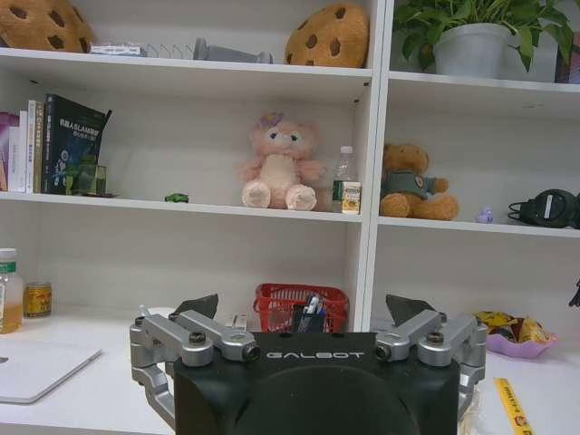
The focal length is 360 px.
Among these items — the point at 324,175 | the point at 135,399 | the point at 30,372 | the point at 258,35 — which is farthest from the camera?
the point at 258,35

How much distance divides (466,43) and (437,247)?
0.57 meters

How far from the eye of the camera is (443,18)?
2.716 feet

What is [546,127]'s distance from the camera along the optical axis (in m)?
1.07

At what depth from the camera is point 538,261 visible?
42.62 inches

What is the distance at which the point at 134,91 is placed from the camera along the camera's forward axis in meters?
1.07

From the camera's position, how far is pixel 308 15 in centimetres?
106.4

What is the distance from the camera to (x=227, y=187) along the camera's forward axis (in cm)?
109.4

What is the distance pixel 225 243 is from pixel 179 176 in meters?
0.25

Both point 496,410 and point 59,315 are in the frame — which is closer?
point 496,410

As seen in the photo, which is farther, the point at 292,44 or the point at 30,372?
the point at 292,44

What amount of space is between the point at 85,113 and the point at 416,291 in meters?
1.12

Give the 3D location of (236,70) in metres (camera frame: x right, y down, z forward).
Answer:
(-0.117, -0.358, 0.843)

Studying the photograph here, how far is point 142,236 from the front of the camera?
3.628ft

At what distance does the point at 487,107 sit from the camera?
38.83 inches

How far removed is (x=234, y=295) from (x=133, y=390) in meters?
0.48

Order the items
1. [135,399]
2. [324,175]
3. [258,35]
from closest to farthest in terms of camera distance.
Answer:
[135,399], [324,175], [258,35]

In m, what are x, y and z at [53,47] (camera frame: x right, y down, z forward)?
(-0.604, -0.450, 0.913)

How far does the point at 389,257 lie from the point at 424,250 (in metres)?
0.11

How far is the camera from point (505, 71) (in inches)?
40.28

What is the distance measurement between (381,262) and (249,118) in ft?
1.98

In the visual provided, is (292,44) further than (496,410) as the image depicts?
Yes

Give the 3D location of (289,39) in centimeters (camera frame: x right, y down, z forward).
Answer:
(1.0, -52.5, 102.4)
